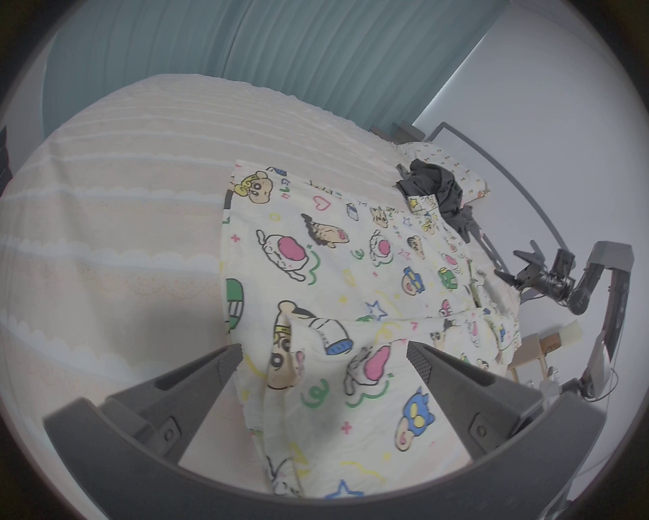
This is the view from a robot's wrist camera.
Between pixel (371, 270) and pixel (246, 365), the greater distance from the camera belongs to pixel (371, 270).
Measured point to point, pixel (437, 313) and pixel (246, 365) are 9 inches apart.
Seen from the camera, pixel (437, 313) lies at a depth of 8 inches.
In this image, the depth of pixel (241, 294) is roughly 5 inches.
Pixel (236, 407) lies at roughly 3 inches from the camera.
